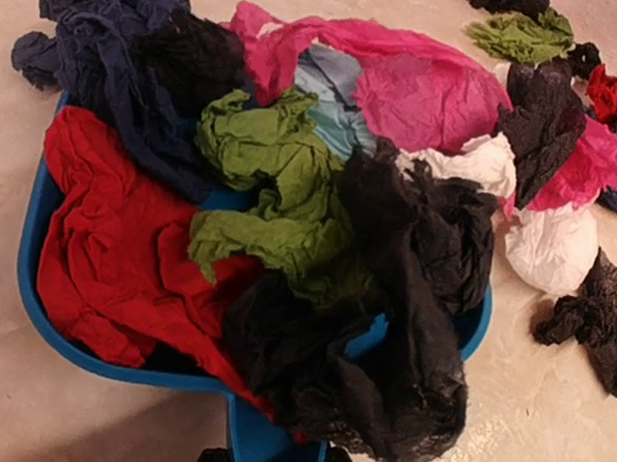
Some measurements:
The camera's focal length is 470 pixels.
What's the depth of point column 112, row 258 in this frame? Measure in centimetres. 9.5
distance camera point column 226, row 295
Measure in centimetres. 10.1
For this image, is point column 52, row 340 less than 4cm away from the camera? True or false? False
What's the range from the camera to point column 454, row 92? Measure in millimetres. 128
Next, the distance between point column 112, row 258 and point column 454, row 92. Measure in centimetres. 10.2
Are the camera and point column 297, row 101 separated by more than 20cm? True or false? False
